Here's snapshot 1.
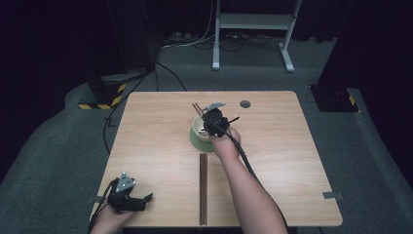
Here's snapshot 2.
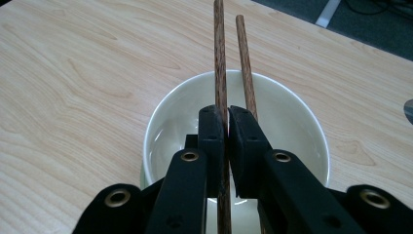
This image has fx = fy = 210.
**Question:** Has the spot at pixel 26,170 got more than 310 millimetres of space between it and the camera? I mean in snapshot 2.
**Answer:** No

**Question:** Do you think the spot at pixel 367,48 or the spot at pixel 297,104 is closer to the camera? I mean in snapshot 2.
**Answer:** The spot at pixel 297,104

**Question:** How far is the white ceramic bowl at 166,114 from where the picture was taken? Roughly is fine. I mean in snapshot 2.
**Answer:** About 158 millimetres

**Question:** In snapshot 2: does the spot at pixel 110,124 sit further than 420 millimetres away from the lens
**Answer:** No

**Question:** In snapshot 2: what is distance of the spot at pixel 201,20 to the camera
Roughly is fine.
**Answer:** About 302 millimetres

